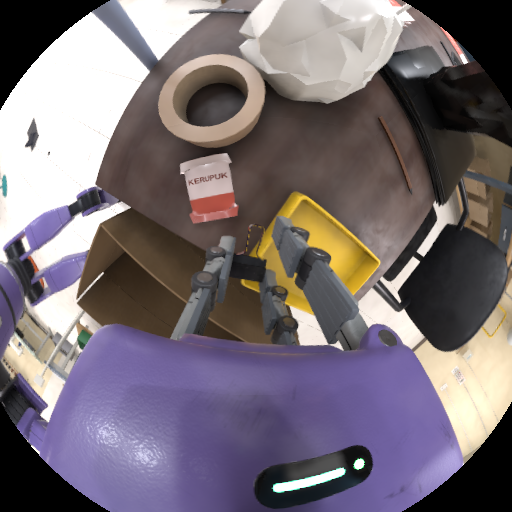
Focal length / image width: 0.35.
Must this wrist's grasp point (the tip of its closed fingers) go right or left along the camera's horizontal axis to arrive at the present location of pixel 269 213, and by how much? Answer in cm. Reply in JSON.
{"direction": "right", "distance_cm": 2.2}

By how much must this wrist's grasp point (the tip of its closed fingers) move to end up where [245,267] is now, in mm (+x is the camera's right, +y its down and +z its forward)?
(-5, 6, 11)

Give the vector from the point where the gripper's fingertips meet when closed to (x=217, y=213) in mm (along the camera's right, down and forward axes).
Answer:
(-46, -60, 77)

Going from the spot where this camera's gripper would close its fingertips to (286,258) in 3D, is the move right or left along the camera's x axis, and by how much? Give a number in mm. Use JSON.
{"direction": "right", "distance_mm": 23}

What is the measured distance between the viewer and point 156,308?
1.484 feet

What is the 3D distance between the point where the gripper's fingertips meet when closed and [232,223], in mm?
105

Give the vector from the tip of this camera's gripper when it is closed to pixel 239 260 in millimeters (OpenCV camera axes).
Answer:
(-11, 0, 14)

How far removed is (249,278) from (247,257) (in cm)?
1.9

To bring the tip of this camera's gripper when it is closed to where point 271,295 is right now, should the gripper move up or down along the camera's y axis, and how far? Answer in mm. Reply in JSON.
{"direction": "down", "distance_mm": 28}

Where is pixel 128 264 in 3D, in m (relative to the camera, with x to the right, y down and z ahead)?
(-0.395, 0.026, 0.452)

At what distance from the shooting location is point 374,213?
9.42 inches

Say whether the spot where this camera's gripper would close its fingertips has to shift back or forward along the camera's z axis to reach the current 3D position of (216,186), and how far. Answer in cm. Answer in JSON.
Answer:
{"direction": "forward", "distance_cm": 6.1}

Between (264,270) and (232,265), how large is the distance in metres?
0.03

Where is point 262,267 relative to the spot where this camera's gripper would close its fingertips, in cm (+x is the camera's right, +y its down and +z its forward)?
(1.0, 0.6, 1.2)

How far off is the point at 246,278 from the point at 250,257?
20 millimetres

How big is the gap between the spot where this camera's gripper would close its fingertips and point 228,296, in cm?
22.4

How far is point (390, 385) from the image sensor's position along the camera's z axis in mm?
23

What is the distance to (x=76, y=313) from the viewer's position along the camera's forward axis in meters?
1.31

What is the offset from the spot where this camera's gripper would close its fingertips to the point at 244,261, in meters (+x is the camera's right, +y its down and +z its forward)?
(-0.006, 0.001, 0.015)

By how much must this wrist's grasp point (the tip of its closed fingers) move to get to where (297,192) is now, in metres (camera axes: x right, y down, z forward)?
(0.056, -0.084, 0.063)
